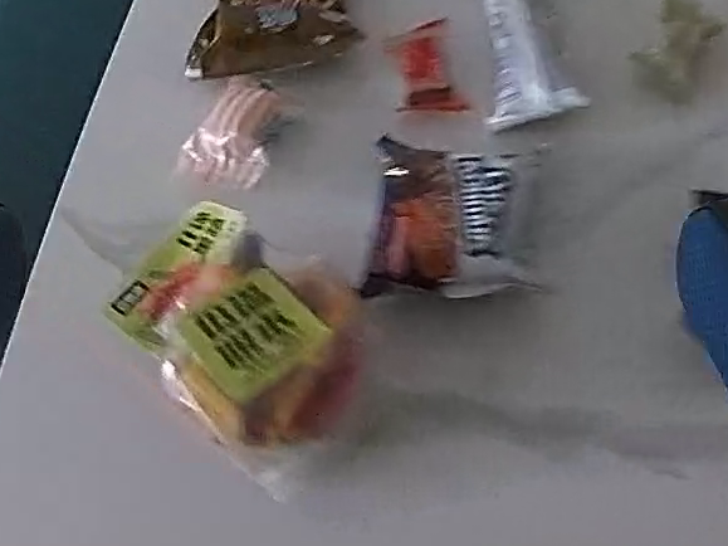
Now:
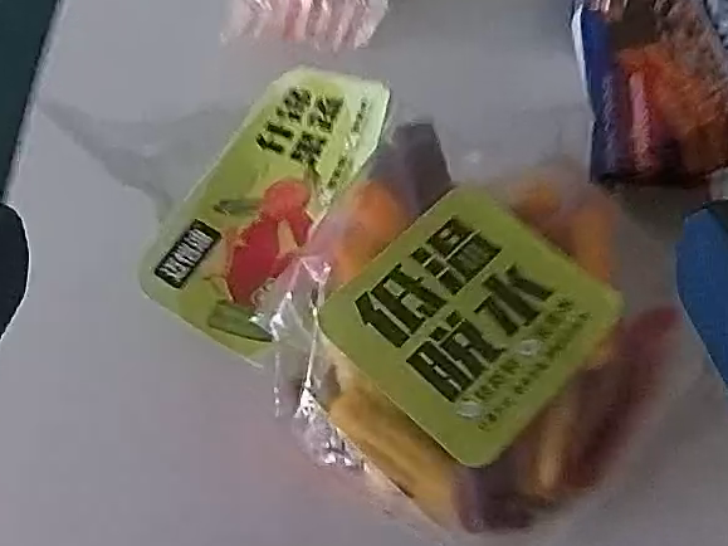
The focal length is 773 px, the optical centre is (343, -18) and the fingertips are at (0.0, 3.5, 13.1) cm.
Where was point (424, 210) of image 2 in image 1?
[240, 278]
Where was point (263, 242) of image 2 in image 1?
[172, 294]
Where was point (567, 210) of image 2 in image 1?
[321, 287]
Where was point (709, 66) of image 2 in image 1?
[447, 213]
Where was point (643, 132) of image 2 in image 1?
[397, 251]
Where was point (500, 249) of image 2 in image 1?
[272, 300]
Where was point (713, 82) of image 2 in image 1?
[447, 224]
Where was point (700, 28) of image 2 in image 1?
[450, 189]
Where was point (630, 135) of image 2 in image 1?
[388, 252]
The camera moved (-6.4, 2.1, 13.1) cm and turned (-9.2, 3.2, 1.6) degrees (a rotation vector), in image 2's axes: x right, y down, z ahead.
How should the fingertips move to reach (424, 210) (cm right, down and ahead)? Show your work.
In image 1: (240, 278)
Lens distortion: noticeable, but triangulation still works here
With the camera's turn undone = (240, 278) rotated by (9.2, -3.2, -1.6) degrees = (208, 148)
Disparity in x = 208 − 424 = -216 px
Pixels from centre = 208 − 343 = -135 px
Depth = (focal length × move right − pixels from centre × move ahead) ÷ disparity = (773 × (-6.4) − (-135) × 13.1) ÷ (-216) = (-4947.2 − (-1768.5)) ÷ (-216) = -3178.7 ÷ (-216) = 14.7 cm
Right of the camera ≈ 1.6 cm
Down from the camera ≈ 4.5 cm
From the fingertips = (right, down, depth) − fingertips = (1.6, 4.5, 14.7) − (0.0, 3.5, 13.1) = (1.6, 1.0, 1.6) cm
Between the fingers? maybe
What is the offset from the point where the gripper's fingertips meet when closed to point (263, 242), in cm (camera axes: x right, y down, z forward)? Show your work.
In image 1: (172, 294)
Lens distortion: too large to triangulate
Estimated depth ≈ 16.1 cm
Right of the camera ≈ -1.7 cm
Down from the camera ≈ 5.6 cm
From the fingertips = (right, down, depth) − fingertips = (-1.7, 5.6, 16.1) − (0.0, 3.5, 13.1) = (-1.7, 2.1, 3.0) cm
Between the fingers? no
